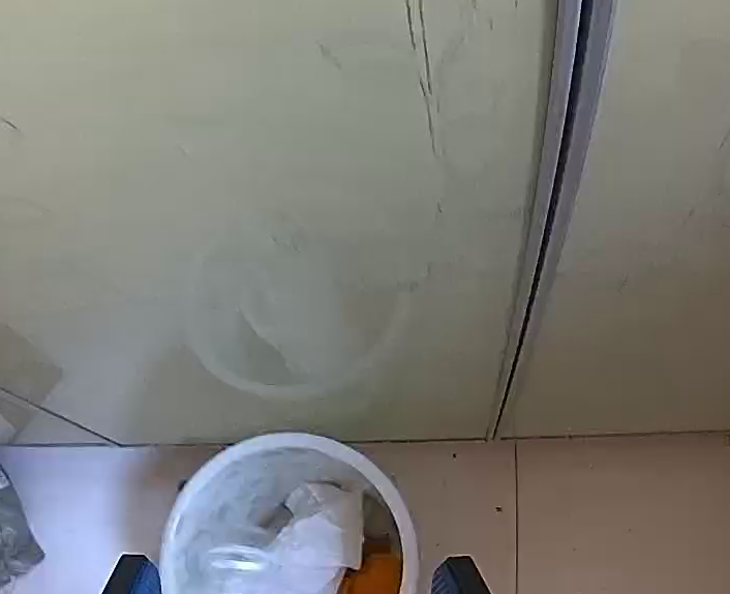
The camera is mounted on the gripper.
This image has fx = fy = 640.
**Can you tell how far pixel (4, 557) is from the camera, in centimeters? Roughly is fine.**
57 centimeters

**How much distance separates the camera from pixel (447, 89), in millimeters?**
136 millimeters

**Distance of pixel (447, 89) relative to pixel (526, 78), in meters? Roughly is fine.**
0.02 meters

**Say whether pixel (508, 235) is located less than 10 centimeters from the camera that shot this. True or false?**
false

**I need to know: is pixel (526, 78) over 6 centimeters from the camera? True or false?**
true

